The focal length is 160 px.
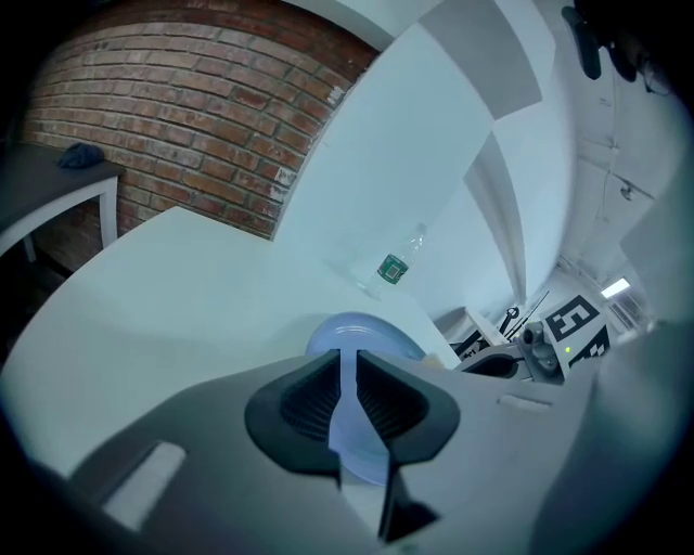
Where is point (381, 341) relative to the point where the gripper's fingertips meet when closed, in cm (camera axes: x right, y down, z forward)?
(5.1, 7.1, 17.3)

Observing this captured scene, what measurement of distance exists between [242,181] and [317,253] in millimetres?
350

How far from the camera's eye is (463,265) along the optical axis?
1.027m

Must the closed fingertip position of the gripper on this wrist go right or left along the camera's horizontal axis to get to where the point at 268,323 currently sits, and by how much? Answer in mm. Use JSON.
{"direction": "left", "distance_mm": 118}

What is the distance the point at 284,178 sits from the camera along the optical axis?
0.470 metres

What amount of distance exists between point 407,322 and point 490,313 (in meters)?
2.575

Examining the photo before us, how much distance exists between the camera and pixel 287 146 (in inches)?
16.38

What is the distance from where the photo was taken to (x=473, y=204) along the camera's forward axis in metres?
0.736

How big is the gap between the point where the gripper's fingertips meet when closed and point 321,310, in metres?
0.189

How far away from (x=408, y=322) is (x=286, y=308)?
334mm

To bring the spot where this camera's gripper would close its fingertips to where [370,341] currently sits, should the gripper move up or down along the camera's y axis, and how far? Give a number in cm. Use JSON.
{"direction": "down", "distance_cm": 6.6}

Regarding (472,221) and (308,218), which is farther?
(472,221)

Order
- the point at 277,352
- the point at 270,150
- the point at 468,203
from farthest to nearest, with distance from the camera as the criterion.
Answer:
1. the point at 468,203
2. the point at 270,150
3. the point at 277,352

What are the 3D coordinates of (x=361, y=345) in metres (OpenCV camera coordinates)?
(0.022, 0.119, 0.258)

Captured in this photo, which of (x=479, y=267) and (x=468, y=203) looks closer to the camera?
(x=468, y=203)

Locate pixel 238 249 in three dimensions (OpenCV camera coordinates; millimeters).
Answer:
(-219, -48, 287)

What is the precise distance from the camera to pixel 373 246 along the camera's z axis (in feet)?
1.584

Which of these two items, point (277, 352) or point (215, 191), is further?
point (215, 191)

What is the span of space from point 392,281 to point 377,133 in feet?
1.179

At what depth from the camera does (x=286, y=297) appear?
267 mm

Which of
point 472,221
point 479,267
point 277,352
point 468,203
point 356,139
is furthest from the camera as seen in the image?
point 479,267

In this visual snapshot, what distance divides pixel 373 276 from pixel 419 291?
73.1 cm

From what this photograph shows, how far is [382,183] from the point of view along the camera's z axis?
0.382m

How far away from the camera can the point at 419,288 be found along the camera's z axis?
1.016 metres

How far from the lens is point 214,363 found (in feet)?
0.412

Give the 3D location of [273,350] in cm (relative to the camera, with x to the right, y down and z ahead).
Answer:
(-9.2, 9.5, 18.0)

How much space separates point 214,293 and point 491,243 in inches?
60.19
